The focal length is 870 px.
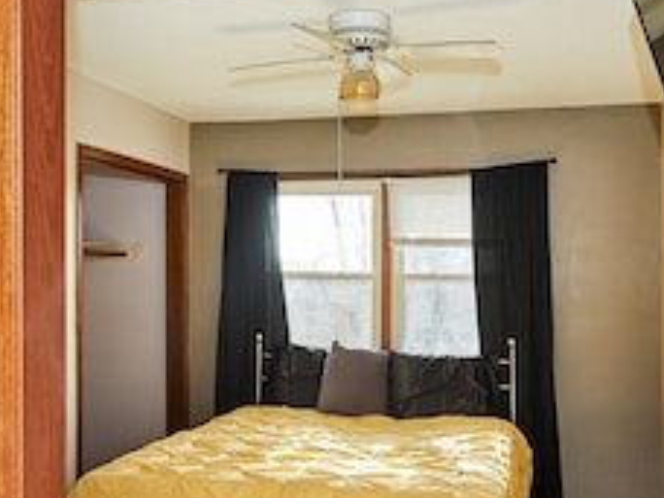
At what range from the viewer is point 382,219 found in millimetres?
5516

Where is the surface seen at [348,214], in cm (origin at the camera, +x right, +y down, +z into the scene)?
(10, -22, 558)

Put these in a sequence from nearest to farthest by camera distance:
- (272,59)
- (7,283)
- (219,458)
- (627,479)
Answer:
(7,283)
(219,458)
(272,59)
(627,479)

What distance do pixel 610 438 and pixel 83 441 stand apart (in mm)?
3037

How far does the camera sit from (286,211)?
5.65 meters

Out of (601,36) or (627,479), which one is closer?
(601,36)

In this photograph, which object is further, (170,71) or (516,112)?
(516,112)

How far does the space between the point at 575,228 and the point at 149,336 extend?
2.73m

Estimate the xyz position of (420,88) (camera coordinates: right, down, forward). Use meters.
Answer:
(0.48, -0.87, 4.78)

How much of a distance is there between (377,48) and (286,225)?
227 cm

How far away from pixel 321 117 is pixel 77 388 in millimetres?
2360

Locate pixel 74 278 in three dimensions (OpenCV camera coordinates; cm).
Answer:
(-122, 14, 411)

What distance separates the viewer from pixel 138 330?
18.1ft

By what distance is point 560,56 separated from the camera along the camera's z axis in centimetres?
407

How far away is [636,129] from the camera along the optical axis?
512 centimetres

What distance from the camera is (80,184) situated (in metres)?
4.35

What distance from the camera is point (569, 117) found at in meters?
5.23

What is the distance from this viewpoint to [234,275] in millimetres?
5609

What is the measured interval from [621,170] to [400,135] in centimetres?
135

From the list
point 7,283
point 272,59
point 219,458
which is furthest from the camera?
point 272,59

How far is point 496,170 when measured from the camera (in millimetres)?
5274

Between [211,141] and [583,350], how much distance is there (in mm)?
2716
